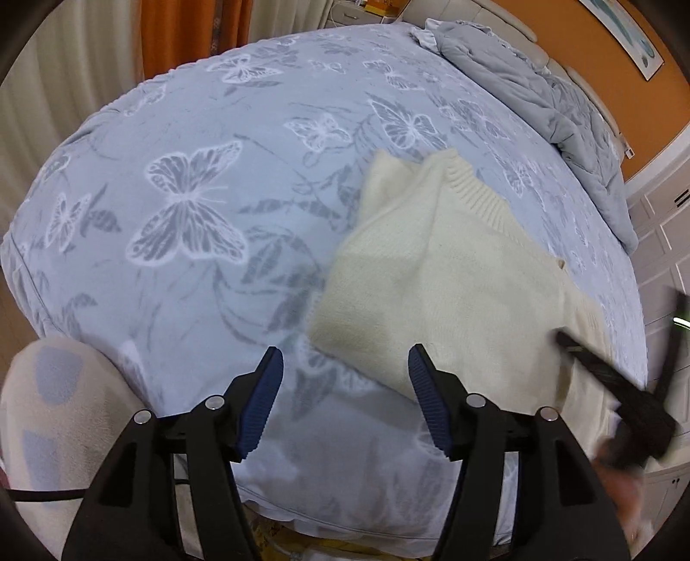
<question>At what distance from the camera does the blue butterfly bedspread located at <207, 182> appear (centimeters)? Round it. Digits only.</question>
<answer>19</answer>
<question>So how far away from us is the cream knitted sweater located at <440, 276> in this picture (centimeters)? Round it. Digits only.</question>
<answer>19</answer>
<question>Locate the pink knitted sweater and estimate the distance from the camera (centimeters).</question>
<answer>no pink knitted sweater in this image</answer>
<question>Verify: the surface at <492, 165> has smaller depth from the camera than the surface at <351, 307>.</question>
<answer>no</answer>
